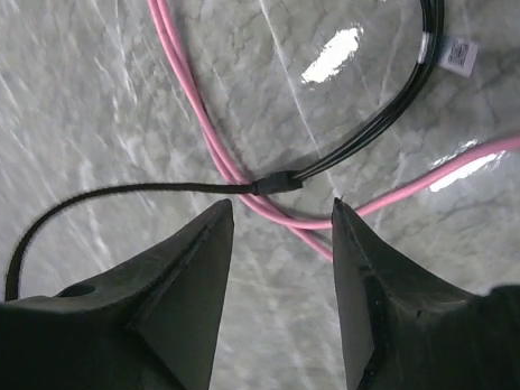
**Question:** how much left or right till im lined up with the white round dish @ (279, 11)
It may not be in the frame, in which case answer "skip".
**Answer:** skip

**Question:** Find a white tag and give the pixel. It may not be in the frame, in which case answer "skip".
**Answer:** (453, 55)

